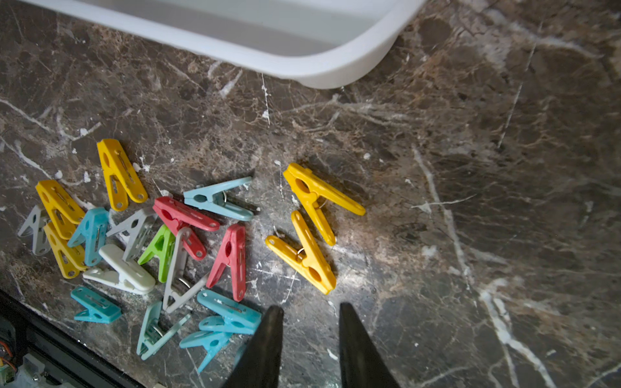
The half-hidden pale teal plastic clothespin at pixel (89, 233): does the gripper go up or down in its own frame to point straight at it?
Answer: Down
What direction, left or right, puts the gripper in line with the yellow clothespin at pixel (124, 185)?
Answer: Left
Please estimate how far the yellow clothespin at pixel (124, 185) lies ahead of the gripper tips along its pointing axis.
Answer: Approximately 98 millimetres
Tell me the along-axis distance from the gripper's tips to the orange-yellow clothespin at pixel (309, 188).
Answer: Approximately 63 millimetres
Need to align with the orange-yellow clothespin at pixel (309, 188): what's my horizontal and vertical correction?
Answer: 1 millimetre left, 28 millimetres up
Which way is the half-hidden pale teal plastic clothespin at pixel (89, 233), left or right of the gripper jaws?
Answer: Left
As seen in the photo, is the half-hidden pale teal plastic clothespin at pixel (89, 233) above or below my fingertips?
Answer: Above
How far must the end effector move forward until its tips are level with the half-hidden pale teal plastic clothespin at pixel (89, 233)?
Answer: Approximately 98 millimetres
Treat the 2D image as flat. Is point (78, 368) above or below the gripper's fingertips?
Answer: Below
